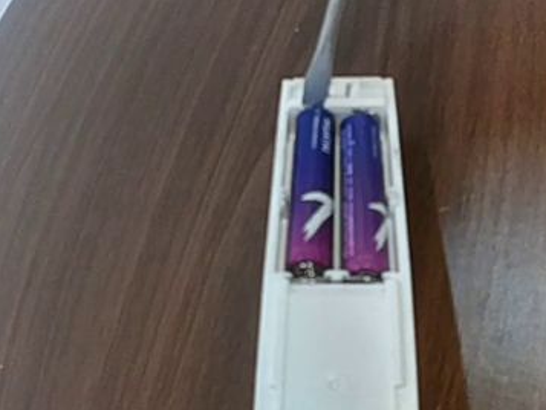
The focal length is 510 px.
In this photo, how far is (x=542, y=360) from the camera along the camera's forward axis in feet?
0.33

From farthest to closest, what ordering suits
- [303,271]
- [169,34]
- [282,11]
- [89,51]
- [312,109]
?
[89,51], [169,34], [282,11], [312,109], [303,271]

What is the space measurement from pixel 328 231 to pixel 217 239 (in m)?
0.07

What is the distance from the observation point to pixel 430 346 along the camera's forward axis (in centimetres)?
11.8

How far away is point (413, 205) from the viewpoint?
0.438ft

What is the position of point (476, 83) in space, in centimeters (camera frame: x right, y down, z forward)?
(5.7, -3.5, 13.5)

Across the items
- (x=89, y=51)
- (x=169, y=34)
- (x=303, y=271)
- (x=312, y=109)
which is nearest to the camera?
(x=303, y=271)

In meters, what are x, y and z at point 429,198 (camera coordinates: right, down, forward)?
(0.041, -0.002, 0.132)

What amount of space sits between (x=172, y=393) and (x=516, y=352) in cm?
10.7

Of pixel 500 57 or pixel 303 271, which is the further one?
pixel 500 57

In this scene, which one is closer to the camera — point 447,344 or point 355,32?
point 447,344

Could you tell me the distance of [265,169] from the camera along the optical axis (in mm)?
169

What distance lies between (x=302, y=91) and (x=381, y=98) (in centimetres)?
2.0

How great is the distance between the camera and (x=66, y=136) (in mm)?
262

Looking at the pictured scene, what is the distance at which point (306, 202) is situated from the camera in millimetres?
109

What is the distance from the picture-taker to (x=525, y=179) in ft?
0.39

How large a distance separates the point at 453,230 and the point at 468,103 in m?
0.04

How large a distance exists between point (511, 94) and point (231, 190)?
9.5 centimetres

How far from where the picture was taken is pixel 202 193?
0.599 feet

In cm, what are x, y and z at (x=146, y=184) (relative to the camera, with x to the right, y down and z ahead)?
(-5.1, -0.8, 20.4)

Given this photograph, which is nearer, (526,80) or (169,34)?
(526,80)

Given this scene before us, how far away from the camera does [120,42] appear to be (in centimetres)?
26.7

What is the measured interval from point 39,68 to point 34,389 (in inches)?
8.76
